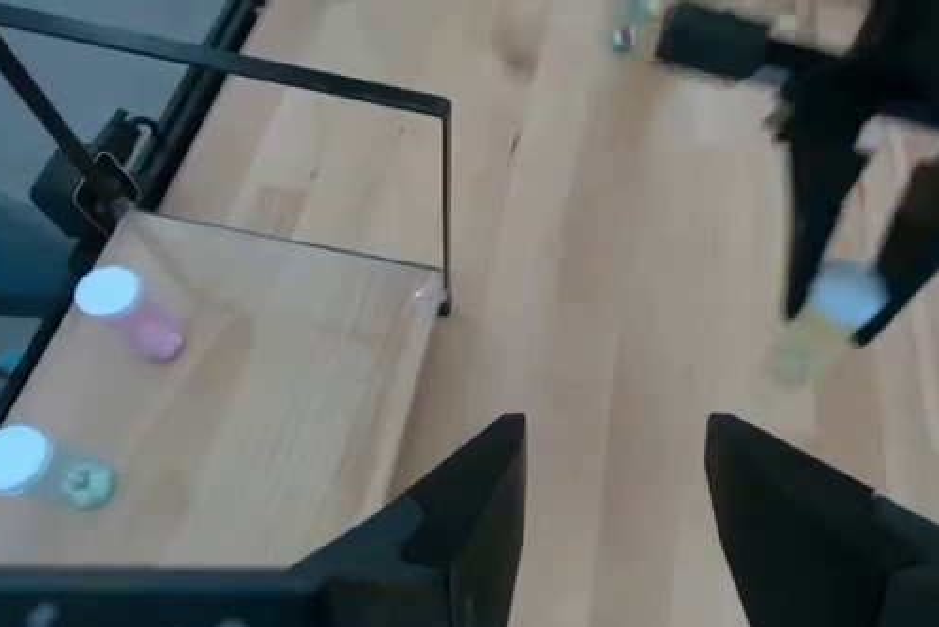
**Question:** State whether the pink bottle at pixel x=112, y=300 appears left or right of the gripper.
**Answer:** left

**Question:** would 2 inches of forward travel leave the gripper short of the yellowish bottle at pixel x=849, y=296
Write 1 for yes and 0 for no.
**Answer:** 1

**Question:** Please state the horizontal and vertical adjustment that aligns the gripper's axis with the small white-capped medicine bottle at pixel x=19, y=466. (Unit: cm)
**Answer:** 22 centimetres to the left, then 8 centimetres down

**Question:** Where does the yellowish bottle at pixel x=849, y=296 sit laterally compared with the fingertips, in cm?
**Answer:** 10 centimetres to the right

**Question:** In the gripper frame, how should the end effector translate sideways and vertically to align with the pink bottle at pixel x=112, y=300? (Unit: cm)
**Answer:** 21 centimetres to the left, then 3 centimetres down

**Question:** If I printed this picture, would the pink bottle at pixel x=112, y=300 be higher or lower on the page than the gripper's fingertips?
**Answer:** higher

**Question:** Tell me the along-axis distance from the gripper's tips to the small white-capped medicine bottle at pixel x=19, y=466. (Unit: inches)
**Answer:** about 5 inches

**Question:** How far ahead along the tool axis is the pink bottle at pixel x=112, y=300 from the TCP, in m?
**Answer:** about 0.17 metres

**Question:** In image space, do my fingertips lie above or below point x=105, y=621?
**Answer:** above

